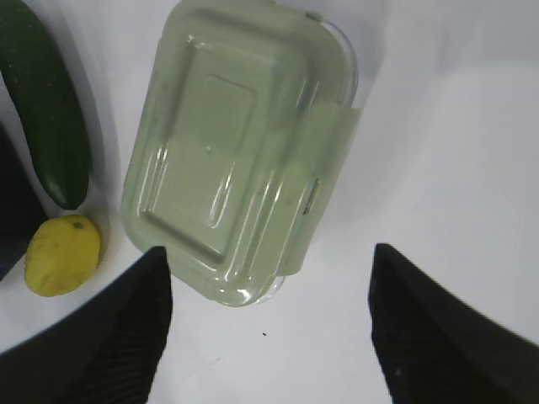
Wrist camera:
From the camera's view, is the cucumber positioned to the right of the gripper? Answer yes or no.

No

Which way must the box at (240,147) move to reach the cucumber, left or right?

left

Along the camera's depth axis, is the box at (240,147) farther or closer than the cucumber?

closer

